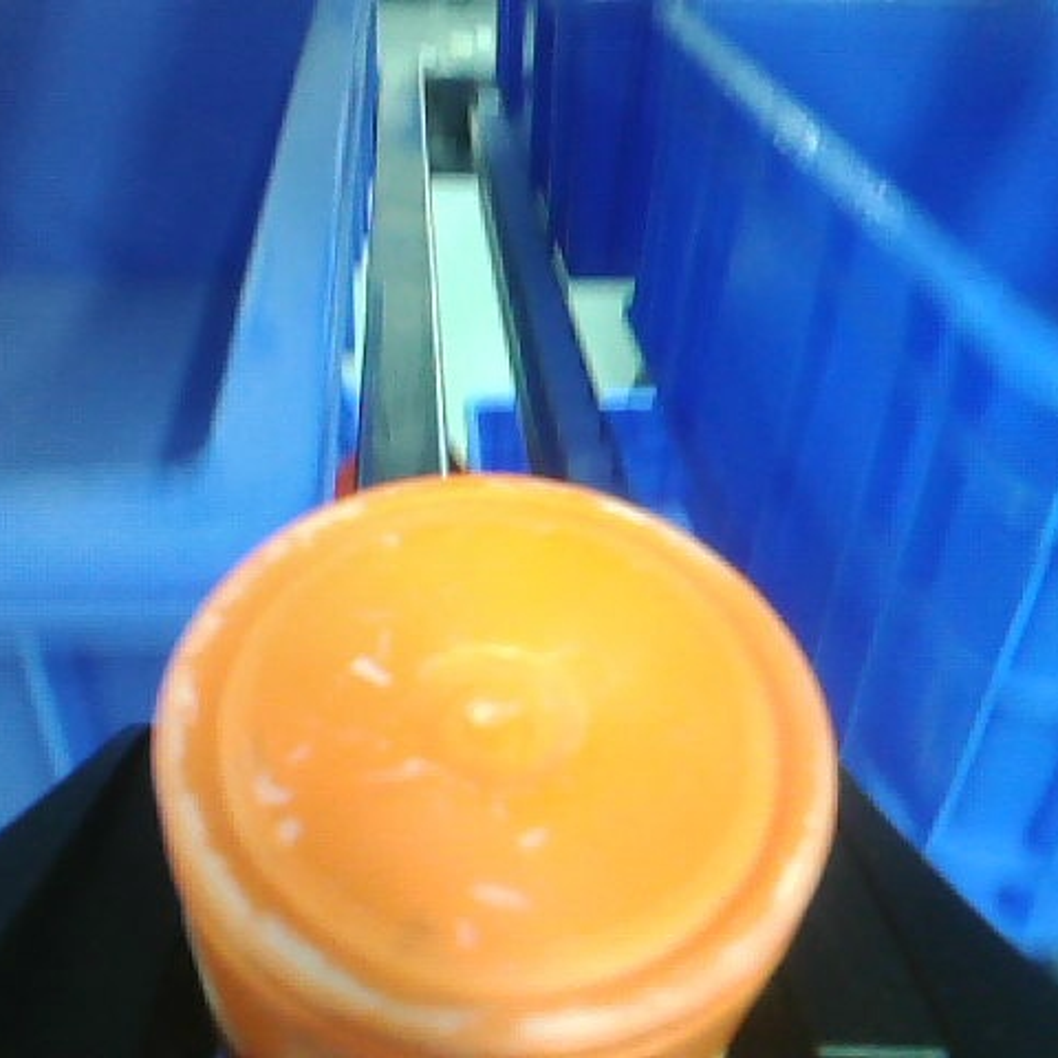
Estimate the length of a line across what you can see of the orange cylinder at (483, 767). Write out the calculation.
Physical size ≈ 4.9 cm
Opposite edges: (155, 767), (834, 767)
Size in pixels = 834 - 155 = 679 px
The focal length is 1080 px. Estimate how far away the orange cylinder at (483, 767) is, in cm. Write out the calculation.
Distance from the camera = focal length * physical size / size in pixels = 1080 * 4.9 / 679 = 7.8 cm
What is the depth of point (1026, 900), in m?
0.28
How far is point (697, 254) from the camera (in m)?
0.47
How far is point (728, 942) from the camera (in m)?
0.07
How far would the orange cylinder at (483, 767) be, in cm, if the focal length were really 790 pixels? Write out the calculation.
Distance from the camera = focal length * physical size / size in pixels = 790 * 4.9 / 679 = 5.7 cm
